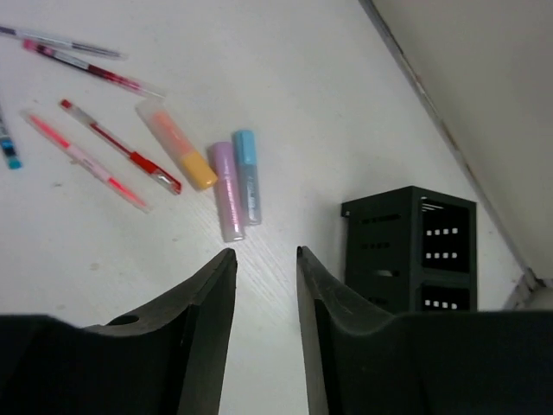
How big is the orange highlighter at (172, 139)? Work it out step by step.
True span: about 12.2 cm
Edge pixels: (143, 101), (209, 187)
Span in the image = sqrt((209 - 143)^2 + (187 - 101)^2) = 108 px
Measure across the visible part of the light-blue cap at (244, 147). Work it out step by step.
True span: about 4.2 cm
Edge pixels: (242, 129), (246, 164)
Span in the image = sqrt((246 - 242)^2 + (164 - 129)^2) = 35 px
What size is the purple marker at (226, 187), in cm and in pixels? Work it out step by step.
True span: about 11.7 cm
Edge pixels: (220, 142), (234, 240)
Span in the image = sqrt((234 - 220)^2 + (240 - 142)^2) = 99 px
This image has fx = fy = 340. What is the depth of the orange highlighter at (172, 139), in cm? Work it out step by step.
Distance = focal length * true span / span in the image = 340 * 12.2 / 108 = 38.4 cm
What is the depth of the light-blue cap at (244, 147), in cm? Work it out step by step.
Distance = focal length * true span / span in the image = 340 * 4.2 / 35 = 40.8 cm
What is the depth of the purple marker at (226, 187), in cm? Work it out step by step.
Distance = focal length * true span / span in the image = 340 * 11.7 / 99 = 40.2 cm
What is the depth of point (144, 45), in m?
0.392
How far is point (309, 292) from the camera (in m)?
0.097
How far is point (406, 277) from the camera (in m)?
0.348
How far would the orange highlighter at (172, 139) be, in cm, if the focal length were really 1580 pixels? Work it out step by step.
Distance = focal length * true span / span in the image = 1580 * 12.2 / 108 = 178.5 cm
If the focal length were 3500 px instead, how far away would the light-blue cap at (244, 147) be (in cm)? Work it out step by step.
Distance = focal length * true span / span in the image = 3500 * 4.2 / 35 = 420.0 cm
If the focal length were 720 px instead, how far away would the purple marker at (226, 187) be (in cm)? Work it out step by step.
Distance = focal length * true span / span in the image = 720 * 11.7 / 99 = 85.1 cm
